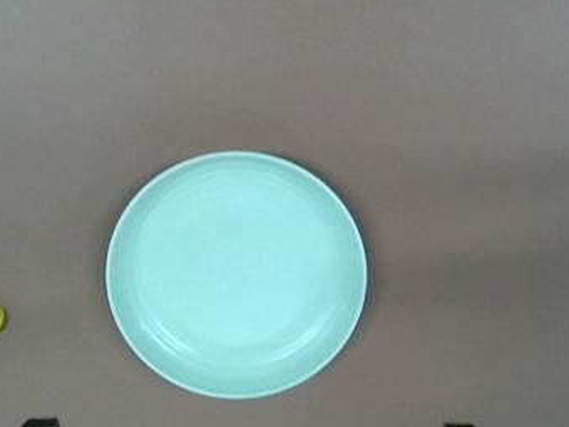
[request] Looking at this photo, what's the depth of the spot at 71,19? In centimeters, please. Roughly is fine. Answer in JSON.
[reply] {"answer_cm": 48}
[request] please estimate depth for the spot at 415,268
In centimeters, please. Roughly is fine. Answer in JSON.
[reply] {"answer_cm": 52}
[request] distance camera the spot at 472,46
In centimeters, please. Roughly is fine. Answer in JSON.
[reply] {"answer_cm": 48}
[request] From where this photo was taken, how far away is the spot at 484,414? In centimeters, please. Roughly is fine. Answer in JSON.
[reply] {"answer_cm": 55}
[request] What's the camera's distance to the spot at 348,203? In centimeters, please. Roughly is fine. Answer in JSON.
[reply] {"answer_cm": 51}
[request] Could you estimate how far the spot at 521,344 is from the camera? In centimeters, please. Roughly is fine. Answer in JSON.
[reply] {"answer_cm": 54}
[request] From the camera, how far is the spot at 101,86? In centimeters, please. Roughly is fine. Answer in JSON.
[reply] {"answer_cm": 49}
